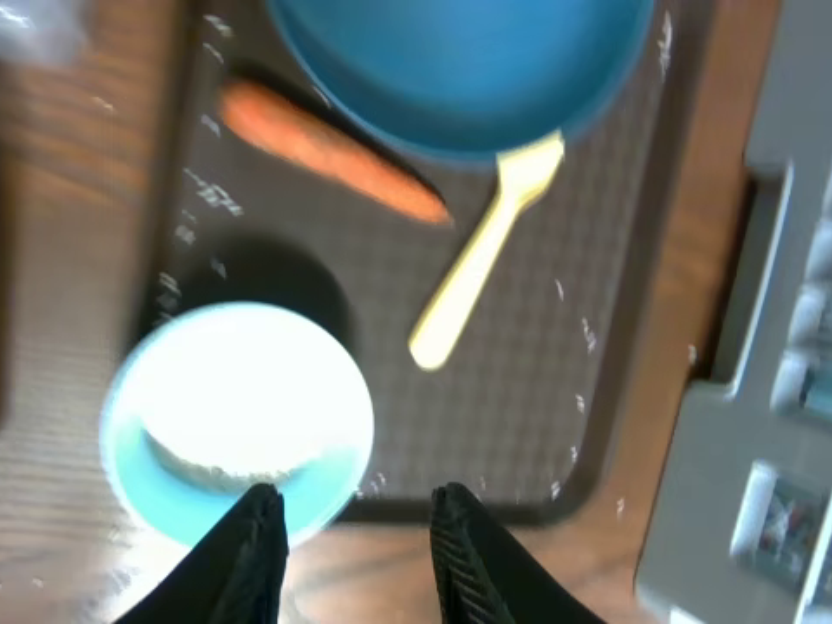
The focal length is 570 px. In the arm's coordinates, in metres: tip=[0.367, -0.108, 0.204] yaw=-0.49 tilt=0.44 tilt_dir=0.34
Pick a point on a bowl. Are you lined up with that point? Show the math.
Bowl: at (241, 357)
Spot straight below the gripper: (233, 335)
Error right in the picture ≈ 0.006 m
Error up in the picture ≈ -0.015 m
Picture right, in the arm's axes = (cos(yaw), sin(yaw)) = (cos(-0.49), sin(-0.49)) = (0.882, -0.471)
Picture up, in the arm's axes = (-sin(yaw), cos(yaw)) = (0.471, 0.882)
Move = error right × picture right + error up × picture up = 0.006 × (0.882, -0.471) + (-0.015) × (0.471, 0.882) = (-0.002, -0.016) m
Target = tip + move = (0.367, -0.108) + (-0.002, -0.016) = (0.365, -0.124) m
Distance to move = √((-0.002)² + (-0.016)²) = 0.016 m
Lined up (within 0.02 m)? 0.016 < 0.02, so yes
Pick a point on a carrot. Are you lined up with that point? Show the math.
Carrot: at (266, 120)
Spot straight below the gripper: (233, 335)
Error right in the picture ≈ 0.017 m
Error up in the picture ≈ 0.100 m
Picture right, in the arm's axes = (cos(yaw), sin(yaw)) = (cos(-0.49), sin(-0.49)) = (0.882, -0.471)
Picture up, in the arm's axes = (-sin(yaw), cos(yaw)) = (0.471, 0.882)
Move = error right × picture right + error up × picture up = 0.017 × (0.882, -0.471) + 0.100 × (0.471, 0.882) = (0.062, 0.080) m
Target = tip + move = (0.367, -0.108) + (0.062, 0.080) = (0.429, -0.028) m
Distance to move = √(0.062² + 0.080²) = 0.101 m
Lined up (within 0.02 m)? 0.101 ≥ 0.02, so no
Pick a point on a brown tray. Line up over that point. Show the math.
Brown tray: at (496, 423)
Spot straight below the gripper: (233, 335)
Error right in the picture ≈ 0.161 m
Error up in the picture ≈ -0.068 m
Picture right, in the arm's axes = (cos(yaw), sin(yaw)) = (cos(-0.49), sin(-0.49)) = (0.882, -0.471)
Picture up, in the arm's axes = (-sin(yaw), cos(yaw)) = (0.471, 0.882)
Move = error right × picture right + error up × picture up = 0.161 × (0.882, -0.471) + (-0.068) × (0.471, 0.882) = (0.110, -0.136) m
Target = tip + move = (0.367, -0.108) + (0.110, -0.136) = (0.477, -0.244) m
Distance to move = √(0.110² + (-0.136)²) = 0.175 m
Lined up before the move (within 0.02 m)? 0.175 ≥ 0.02, so no
